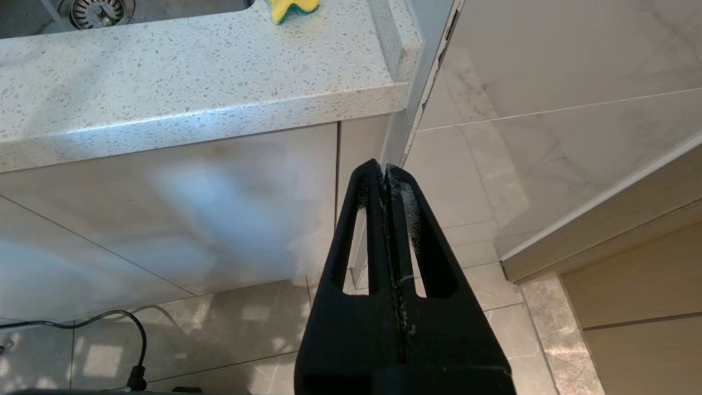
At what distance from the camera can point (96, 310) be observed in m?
0.95

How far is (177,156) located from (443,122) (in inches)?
9.63

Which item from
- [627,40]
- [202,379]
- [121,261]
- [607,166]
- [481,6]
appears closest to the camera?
[481,6]

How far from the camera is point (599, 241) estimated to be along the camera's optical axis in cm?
67.9

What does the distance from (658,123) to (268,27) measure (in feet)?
1.36

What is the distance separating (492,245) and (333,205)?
406mm

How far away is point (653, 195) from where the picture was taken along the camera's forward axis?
1.837 feet

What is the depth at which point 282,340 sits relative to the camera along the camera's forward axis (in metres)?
1.00

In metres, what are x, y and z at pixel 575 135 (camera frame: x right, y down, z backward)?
(0.235, -0.065, -0.418)

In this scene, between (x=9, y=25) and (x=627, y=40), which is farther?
(x=9, y=25)

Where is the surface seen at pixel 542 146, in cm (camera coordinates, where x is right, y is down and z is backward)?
(20.5, -5.5, -43.0)

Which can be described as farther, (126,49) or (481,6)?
(126,49)

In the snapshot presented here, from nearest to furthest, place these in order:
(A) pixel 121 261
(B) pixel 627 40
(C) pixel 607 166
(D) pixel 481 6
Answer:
1. (D) pixel 481 6
2. (B) pixel 627 40
3. (C) pixel 607 166
4. (A) pixel 121 261

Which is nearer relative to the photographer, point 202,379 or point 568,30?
point 568,30

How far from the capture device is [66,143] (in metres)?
0.29

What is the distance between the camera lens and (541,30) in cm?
25.8

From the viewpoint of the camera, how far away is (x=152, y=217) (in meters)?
0.50

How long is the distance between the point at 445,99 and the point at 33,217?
0.45m

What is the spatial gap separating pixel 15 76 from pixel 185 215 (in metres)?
0.25

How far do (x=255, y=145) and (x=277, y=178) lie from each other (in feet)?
0.30

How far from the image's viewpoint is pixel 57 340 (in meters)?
1.04

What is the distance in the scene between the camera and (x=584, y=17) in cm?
25.4

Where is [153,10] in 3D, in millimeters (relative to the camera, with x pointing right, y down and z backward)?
(-323, -306, -636)
